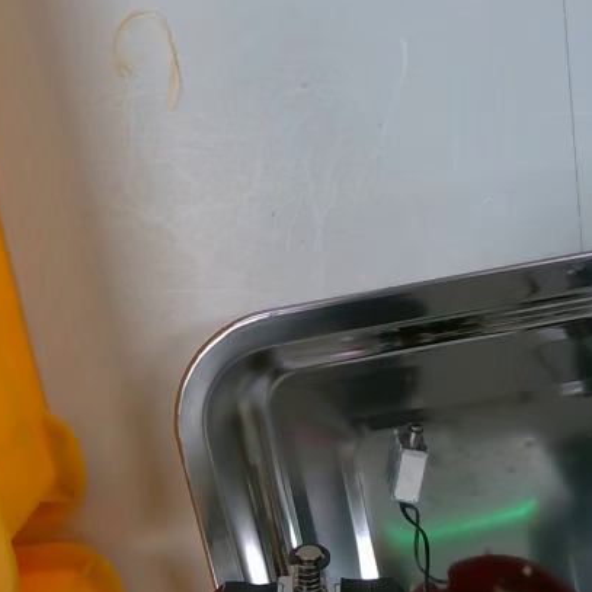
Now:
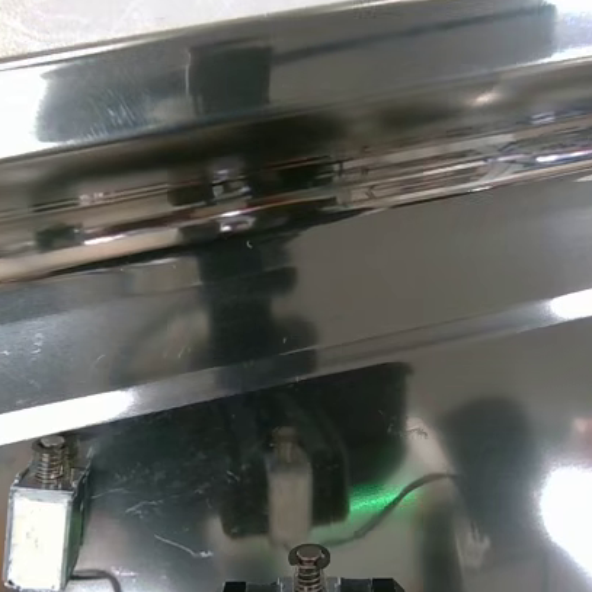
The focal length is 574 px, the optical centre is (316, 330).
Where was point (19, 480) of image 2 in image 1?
[402, 445]
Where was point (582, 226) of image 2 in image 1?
out of view
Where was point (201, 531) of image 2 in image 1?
[476, 482]
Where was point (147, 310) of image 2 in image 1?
[464, 365]
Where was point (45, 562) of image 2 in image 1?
[412, 487]
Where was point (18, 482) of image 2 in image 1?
[402, 446]
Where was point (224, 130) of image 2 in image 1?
[538, 298]
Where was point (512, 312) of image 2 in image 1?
out of view
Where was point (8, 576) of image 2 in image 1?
[394, 493]
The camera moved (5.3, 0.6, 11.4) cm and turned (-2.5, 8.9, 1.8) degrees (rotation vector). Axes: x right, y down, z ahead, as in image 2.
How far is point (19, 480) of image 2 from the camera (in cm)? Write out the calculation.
In image 1: (402, 445)
Lens distortion: small
Without the rotation = (402, 445) rotated by (2.5, -8.9, -1.8) degrees = (315, 417)
Disparity in x = 315 - 19 = 296 px
Pixels from centre = 315 - 316 = -1 px
Depth = (focal length * move right - pixels from centre * move ahead) / disparity = (574 * 5.3 - (-1) * 11.4) / 296 = (3042.2 - (-11.4)) / 296 = 3053.6 / 296 = 10.3 cm
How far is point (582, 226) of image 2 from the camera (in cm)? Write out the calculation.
In image 1: out of view, so can't triangulate
Depth ≈ 11.3 cm
